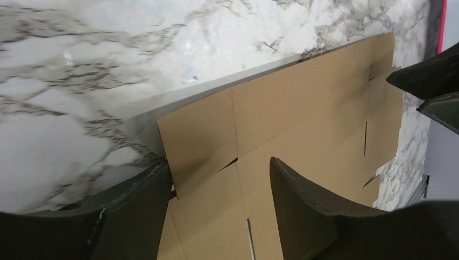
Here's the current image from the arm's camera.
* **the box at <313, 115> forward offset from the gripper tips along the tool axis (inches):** 3.6
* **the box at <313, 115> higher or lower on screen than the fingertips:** higher
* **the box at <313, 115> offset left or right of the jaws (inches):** right by 3.7
